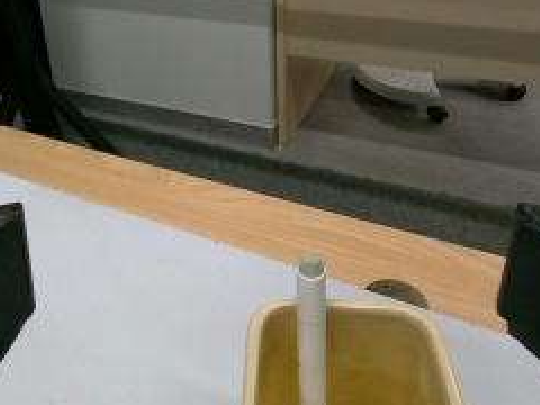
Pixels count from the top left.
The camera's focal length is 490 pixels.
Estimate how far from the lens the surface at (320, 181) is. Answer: 153.8 cm
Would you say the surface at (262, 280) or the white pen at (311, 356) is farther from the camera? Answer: the surface at (262, 280)
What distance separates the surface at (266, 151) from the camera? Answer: 166.4 cm
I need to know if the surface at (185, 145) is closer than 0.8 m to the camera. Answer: no
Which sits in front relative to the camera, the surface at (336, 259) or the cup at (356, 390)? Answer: the cup at (356, 390)
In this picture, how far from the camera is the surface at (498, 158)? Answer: 161.8 cm
